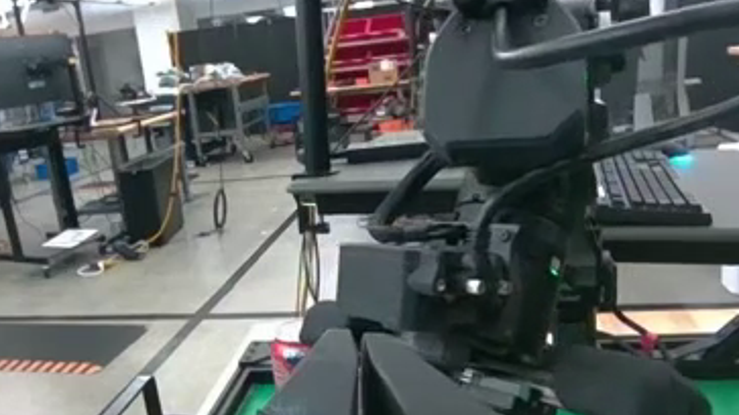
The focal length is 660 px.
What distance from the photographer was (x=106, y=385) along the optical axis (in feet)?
8.48

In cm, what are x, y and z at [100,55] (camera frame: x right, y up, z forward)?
(-226.8, 128.1, 541.0)

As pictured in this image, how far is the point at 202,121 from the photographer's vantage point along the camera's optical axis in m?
5.69

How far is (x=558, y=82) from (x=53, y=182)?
4627 mm

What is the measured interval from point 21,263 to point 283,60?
2819 millimetres

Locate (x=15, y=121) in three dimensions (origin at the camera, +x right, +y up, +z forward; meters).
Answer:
(-2.118, 0.522, 3.759)

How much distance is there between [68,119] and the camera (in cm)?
404.5

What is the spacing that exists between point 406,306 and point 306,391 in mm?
177

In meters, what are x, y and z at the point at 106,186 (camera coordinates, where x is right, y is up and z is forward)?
(-2.085, 0.173, 5.054)

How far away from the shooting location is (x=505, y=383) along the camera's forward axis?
0.27m

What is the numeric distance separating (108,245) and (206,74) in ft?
6.24

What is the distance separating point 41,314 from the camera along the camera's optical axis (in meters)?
3.39

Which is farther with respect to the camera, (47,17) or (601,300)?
(47,17)

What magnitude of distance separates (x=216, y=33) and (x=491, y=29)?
5.73m

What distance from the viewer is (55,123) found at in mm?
3933

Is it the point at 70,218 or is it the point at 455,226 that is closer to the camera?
the point at 455,226

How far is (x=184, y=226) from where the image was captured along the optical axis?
4.84m

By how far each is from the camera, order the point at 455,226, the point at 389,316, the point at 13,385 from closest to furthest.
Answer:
the point at 389,316 < the point at 455,226 < the point at 13,385

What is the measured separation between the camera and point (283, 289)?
135.56 inches

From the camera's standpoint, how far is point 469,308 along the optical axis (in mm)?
267

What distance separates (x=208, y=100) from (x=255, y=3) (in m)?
0.95

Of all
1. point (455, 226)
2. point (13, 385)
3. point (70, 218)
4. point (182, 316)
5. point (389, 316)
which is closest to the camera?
point (389, 316)
